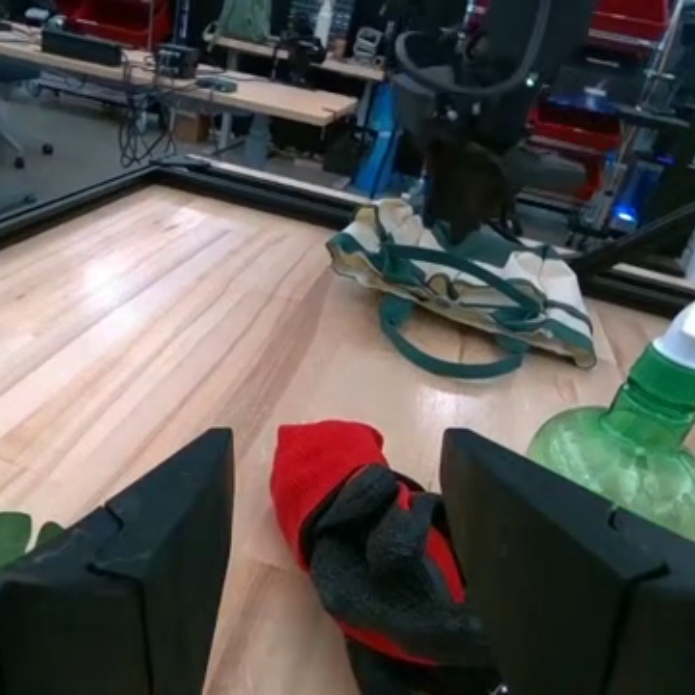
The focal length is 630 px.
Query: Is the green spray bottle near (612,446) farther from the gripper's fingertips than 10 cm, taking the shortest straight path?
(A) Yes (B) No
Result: A
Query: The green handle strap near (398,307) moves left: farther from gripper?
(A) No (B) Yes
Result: A
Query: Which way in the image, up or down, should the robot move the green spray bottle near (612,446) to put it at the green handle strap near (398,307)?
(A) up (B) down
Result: A
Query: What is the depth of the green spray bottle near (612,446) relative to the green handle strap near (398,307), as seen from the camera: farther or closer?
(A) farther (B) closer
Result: B
